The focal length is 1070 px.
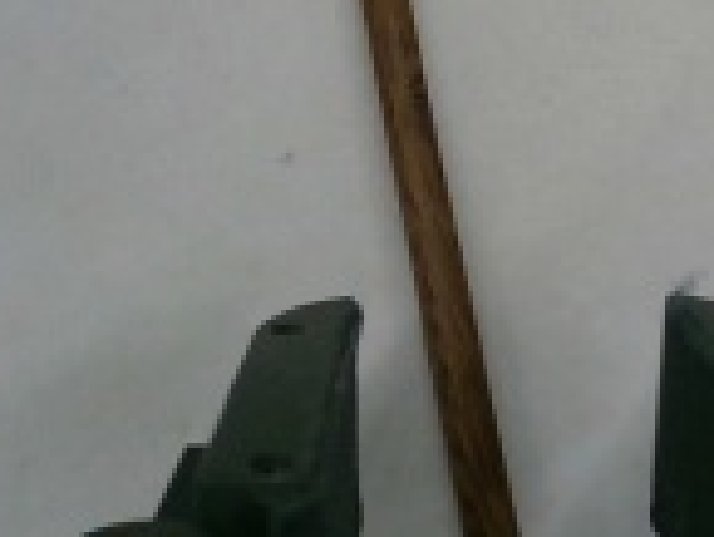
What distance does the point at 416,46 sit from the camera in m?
0.133

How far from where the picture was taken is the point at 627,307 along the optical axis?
0.128 metres

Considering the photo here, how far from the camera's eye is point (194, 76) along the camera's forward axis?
13.3 cm

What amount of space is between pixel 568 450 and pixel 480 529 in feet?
0.046

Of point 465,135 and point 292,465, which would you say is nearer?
point 292,465

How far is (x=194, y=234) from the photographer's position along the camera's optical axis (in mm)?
129

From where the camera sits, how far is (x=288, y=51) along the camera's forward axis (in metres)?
0.133

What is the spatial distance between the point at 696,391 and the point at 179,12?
7.9cm

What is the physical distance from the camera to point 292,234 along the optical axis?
129 millimetres

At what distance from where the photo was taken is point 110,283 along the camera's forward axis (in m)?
0.128

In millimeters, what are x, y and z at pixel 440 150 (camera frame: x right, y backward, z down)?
(10, -132, -14)

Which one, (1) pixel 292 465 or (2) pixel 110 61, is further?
(2) pixel 110 61

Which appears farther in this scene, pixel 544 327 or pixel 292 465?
pixel 544 327

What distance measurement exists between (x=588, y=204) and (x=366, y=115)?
29 millimetres

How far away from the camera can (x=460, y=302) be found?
0.419 ft

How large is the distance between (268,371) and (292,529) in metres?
0.021

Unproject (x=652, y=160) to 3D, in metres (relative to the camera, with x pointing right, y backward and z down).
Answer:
(0.037, -0.132, -0.013)
